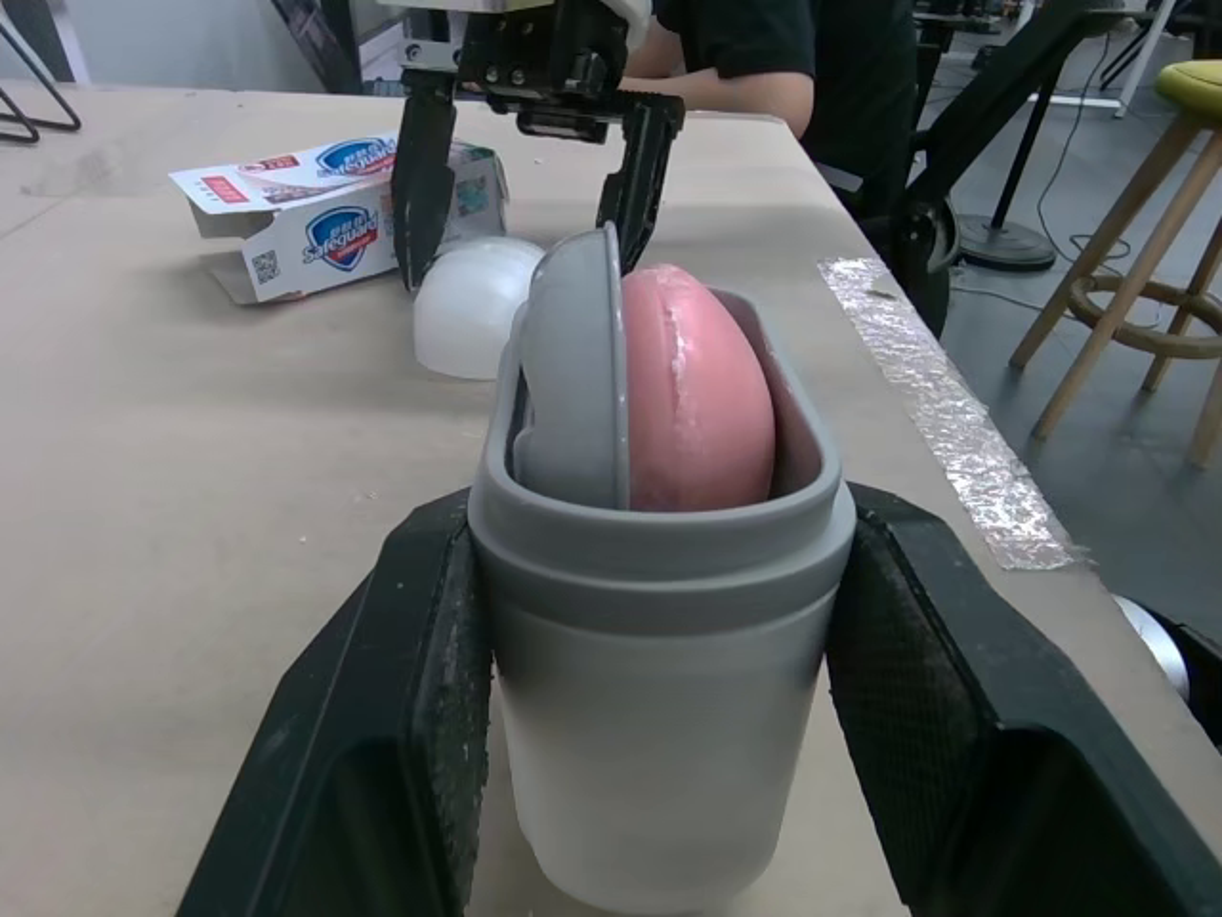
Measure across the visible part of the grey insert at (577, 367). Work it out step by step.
Actual span: about 1.1 cm
Edges: (522, 369), (625, 366)
Span in the image = sqrt((625 - 522)^2 + (369 - 366)^2) = 103 px
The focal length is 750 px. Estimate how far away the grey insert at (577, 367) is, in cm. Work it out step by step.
Distance = focal length * actual span / span in the image = 750 * 1.1 / 103 = 8.0 cm
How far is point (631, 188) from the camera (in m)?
0.255
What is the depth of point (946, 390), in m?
0.265
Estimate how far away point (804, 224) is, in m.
0.384
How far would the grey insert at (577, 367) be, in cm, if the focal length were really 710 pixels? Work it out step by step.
Distance = focal length * actual span / span in the image = 710 * 1.1 / 103 = 7.6 cm
